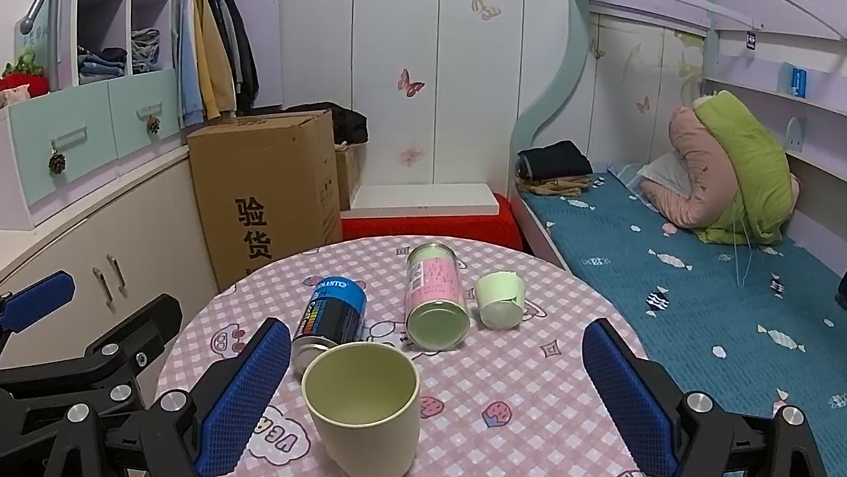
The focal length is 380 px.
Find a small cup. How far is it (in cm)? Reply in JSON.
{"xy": [499, 293], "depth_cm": 42.3}
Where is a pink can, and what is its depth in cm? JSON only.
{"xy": [437, 321], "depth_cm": 39.2}
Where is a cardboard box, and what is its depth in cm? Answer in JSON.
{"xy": [264, 175], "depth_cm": 111.2}
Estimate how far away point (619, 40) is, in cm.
165.8
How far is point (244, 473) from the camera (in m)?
0.243
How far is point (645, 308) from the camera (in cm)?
90.6
